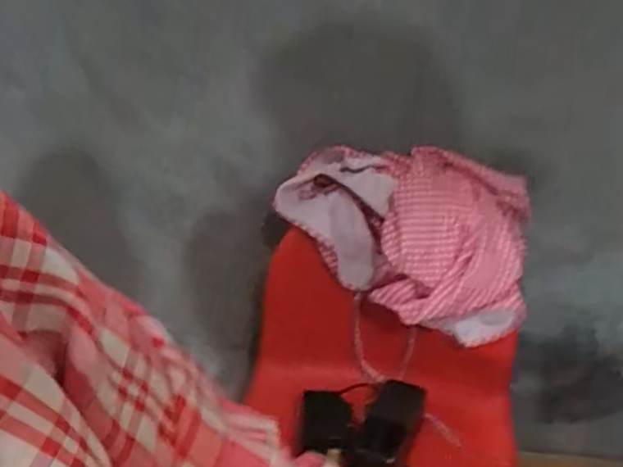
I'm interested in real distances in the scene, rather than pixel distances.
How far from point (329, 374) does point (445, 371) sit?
154 mm

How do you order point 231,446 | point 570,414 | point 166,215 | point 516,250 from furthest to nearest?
point 570,414, point 166,215, point 516,250, point 231,446

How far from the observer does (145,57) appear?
73.3cm

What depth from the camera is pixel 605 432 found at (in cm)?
101.8

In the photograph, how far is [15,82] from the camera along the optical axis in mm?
817

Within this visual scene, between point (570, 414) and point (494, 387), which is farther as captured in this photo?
point (570, 414)

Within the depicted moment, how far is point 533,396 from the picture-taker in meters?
1.02

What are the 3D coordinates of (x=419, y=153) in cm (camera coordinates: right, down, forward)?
(13.4, -9.9, 75.3)

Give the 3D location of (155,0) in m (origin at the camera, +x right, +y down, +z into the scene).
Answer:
(-0.174, -0.260, 0.676)

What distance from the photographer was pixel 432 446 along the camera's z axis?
74.4 cm

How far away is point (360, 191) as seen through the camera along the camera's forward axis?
736mm

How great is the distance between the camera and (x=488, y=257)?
2.295 feet

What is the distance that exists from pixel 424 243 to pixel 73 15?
0.51 m

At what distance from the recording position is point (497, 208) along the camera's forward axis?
28.65 inches

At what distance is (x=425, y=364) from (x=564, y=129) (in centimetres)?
33.6

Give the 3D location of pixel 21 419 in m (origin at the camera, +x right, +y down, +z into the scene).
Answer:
(-0.084, 0.054, 0.176)

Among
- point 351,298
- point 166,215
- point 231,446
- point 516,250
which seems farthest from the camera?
point 166,215

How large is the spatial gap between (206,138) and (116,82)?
133 millimetres

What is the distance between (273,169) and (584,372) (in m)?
0.60

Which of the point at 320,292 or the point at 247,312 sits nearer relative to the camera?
the point at 320,292

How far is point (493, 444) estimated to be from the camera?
79.1cm

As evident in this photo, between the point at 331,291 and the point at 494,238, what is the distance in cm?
20.9

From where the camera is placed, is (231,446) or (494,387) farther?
(494,387)
